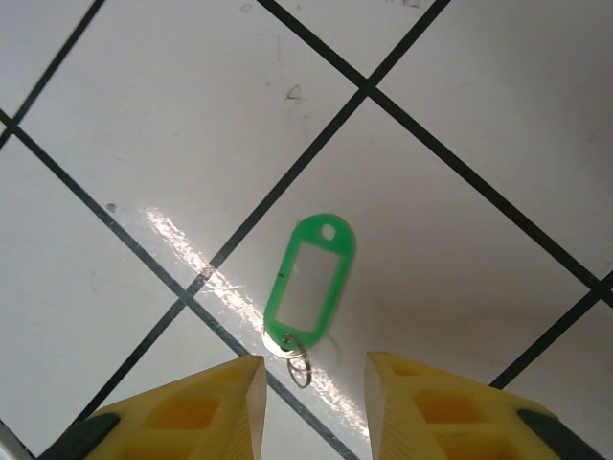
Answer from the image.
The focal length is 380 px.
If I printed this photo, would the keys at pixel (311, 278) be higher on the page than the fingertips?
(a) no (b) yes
b
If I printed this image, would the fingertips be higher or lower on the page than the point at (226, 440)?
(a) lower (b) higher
b
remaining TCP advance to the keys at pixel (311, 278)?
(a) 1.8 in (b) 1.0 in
a
